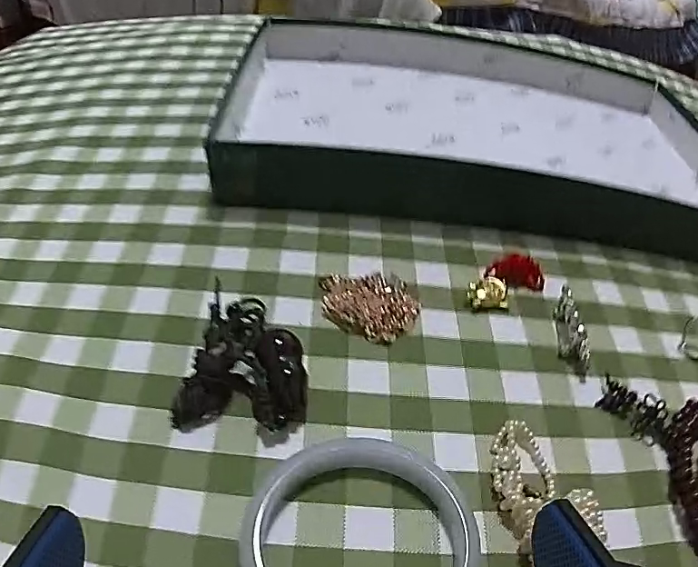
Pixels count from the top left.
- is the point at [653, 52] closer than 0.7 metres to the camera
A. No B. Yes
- A
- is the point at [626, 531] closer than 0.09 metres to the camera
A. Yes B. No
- B
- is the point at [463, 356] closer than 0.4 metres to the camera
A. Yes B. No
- A
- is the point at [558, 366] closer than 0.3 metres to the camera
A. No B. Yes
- B
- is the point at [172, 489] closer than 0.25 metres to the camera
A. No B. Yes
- B
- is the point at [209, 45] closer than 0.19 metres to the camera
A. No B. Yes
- A
